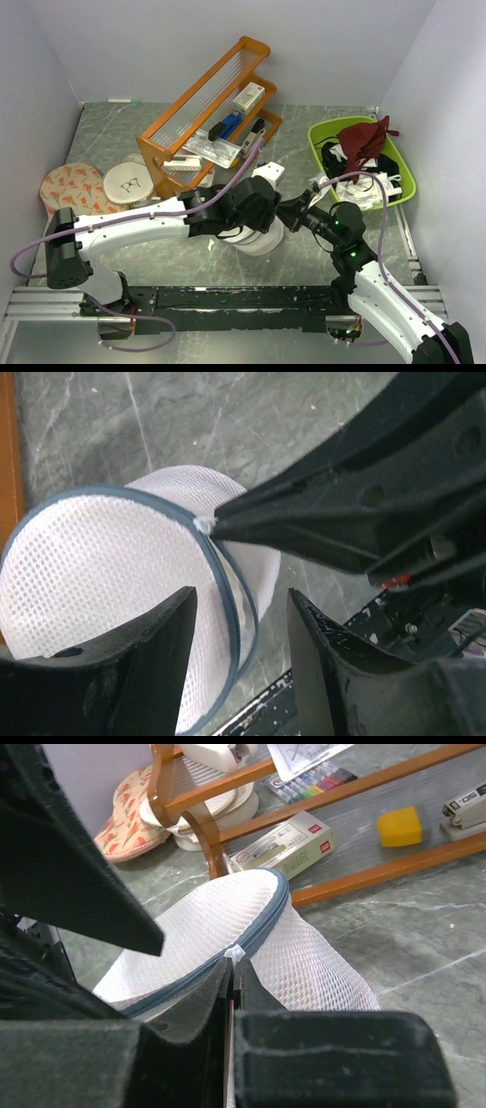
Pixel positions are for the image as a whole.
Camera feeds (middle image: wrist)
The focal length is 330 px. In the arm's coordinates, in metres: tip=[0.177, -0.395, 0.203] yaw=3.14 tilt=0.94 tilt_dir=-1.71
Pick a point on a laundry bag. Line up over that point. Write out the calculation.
Laundry bag: at (101, 569)
Where the gripper would land: (236, 591)
Gap right in the image ≈ -0.073 m
Gap up in the image ≈ 0.011 m
Image right, in the arm's axes = (cos(yaw), sin(yaw)) = (cos(3.14), sin(3.14)) = (-1.000, 0.002)
Image up, in the arm's axes = (-sin(yaw), cos(yaw)) = (-0.002, -1.000)
Move = gap right × image right + gap up × image up = -0.073 × (-1.000, 0.002) + 0.011 × (-0.002, -1.000) = (0.073, -0.011) m
Goal = tip + move = (0.177, -0.395) + (0.073, -0.011) = (0.250, -0.406) m
Distance to move = √(0.073² + (-0.011)²) = 0.074 m
Lined up before the move (within 0.02 m)? 0.074 ≥ 0.02, so no
